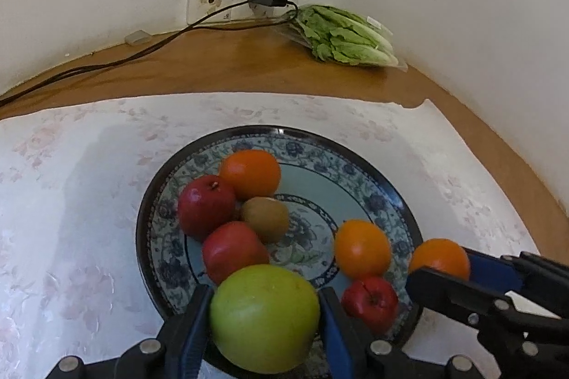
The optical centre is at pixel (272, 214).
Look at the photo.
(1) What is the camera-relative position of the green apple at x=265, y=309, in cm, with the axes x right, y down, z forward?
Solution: (0.0, 2.9, 9.4)
